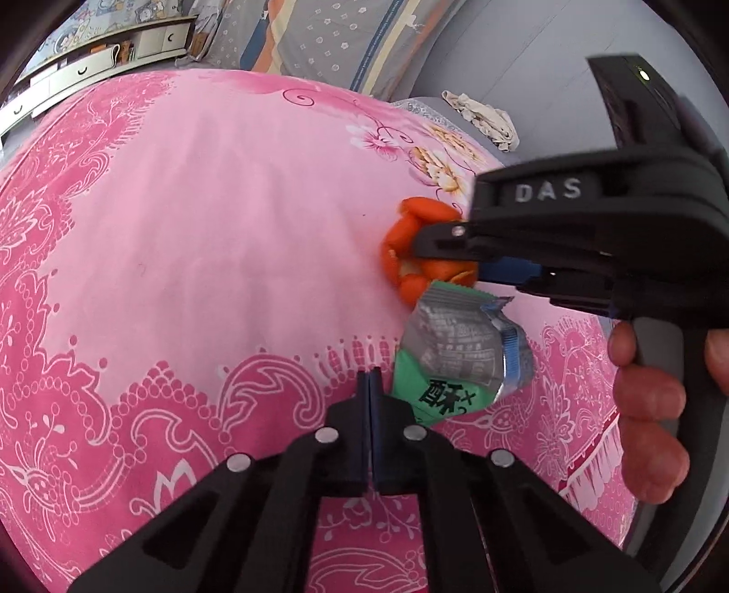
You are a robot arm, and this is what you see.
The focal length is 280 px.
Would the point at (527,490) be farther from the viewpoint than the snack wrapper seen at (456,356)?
No
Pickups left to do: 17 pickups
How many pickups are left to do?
There are 17 pickups left to do.
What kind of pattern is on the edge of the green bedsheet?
The bedsheet is pink, not green, and its edge has a white swirling floral pattern.
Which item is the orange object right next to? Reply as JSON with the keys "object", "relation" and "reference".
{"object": "orange object", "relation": "next to", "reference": "shiny wrapper"}
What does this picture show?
A hand holds a black device marked DAS over a patterned bed, with a shiny wrapper and an orange object in view.
